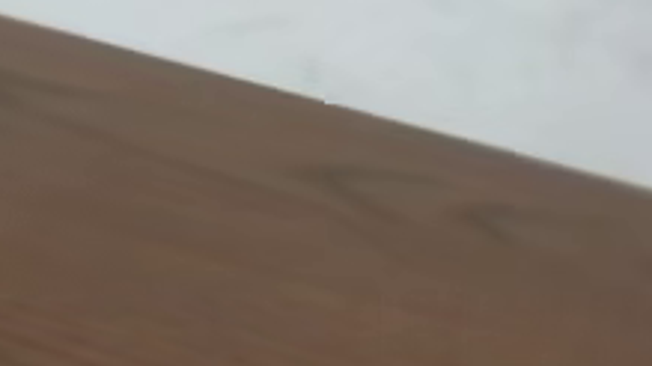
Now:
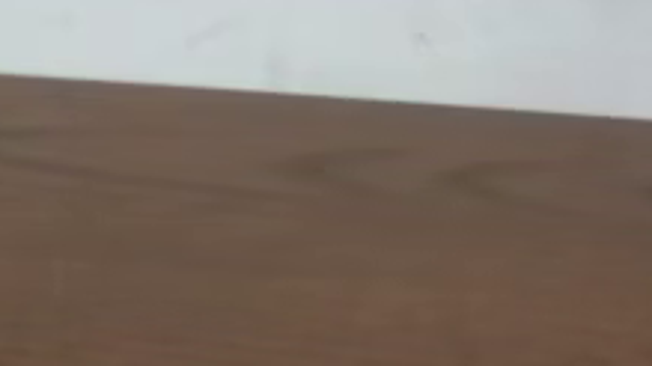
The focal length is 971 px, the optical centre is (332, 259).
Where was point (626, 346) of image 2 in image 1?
out of view
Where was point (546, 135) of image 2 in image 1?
[561, 190]
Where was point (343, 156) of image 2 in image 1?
[363, 173]
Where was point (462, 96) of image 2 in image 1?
[486, 137]
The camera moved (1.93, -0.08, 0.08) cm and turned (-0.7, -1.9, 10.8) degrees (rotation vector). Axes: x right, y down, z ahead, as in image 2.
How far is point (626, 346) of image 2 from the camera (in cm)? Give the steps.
Same point in image 1: out of view, so can't triangulate
Depth by eye ≈ 40.8 cm
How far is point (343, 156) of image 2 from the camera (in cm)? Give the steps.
Same point in image 1: (363, 173)
Lens distortion: small
With the camera's turn undone = (363, 173) rotated by (0.7, 1.9, -10.8) degrees = (377, 154)
Parallax in x = 377 - 343 = 34 px
Pixels from centre = 377 - 332 = 45 px
Depth = (focal length * move right - pixels from centre * move ahead) / parallax = (971 * 1.93 - 45 * 0.08) / 34 = (1874.03 - 3.6) / 34 = 1870.43 / 34 = 55.0 cm
